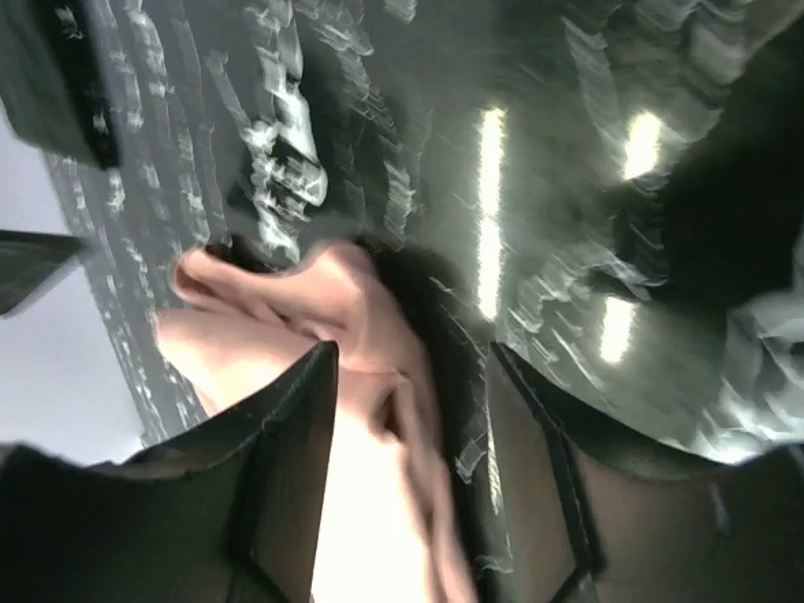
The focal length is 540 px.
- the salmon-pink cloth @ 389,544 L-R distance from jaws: 1 cm left
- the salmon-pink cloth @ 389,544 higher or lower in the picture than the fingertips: lower
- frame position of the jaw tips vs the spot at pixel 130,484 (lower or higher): higher
